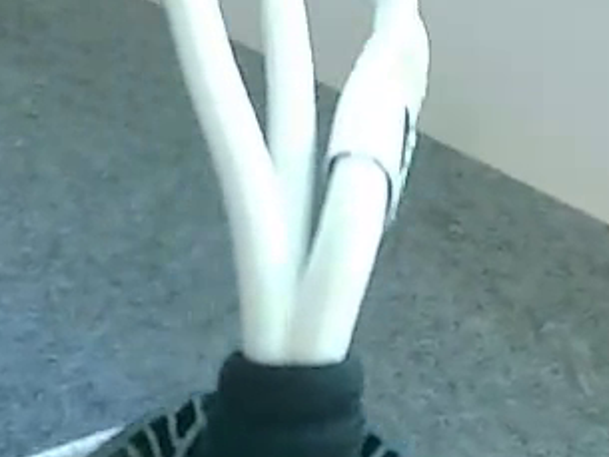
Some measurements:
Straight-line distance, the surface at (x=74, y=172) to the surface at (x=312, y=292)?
roughly 45.1 cm

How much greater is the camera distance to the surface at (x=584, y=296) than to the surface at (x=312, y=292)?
roughly 39.1 cm

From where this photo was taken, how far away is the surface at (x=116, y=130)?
roughly 56.9 cm

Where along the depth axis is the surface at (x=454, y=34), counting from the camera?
roughly 55.8 cm

